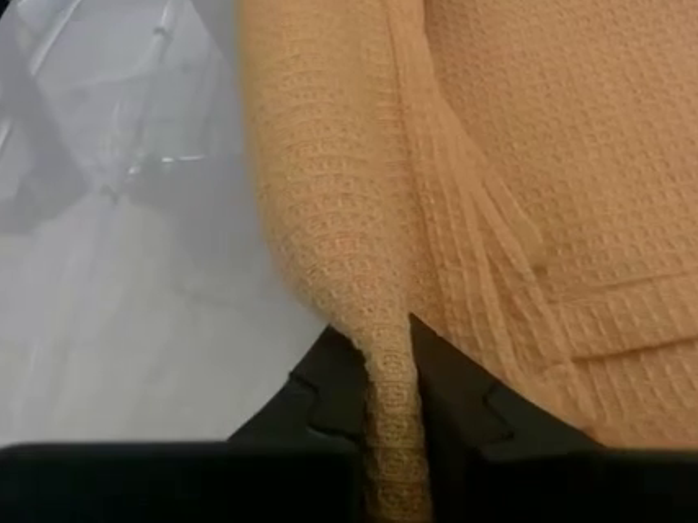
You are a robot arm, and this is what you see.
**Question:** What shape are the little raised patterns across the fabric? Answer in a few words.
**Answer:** Small squares in a grid

**Question:** How much should the end effector move right or left, up or down, and forward or back to get to the towel located at 384,329?
**Answer:** Left 0.2 centimetres, up 1.1 centimetres, back 1.8 centimetres

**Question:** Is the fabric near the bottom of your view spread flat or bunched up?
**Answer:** It is bunched up into a narrow strip near the bottom of the view.

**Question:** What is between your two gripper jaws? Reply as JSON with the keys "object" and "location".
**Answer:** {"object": "orange waffle-textured cloth", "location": "between the gripper jaws"}

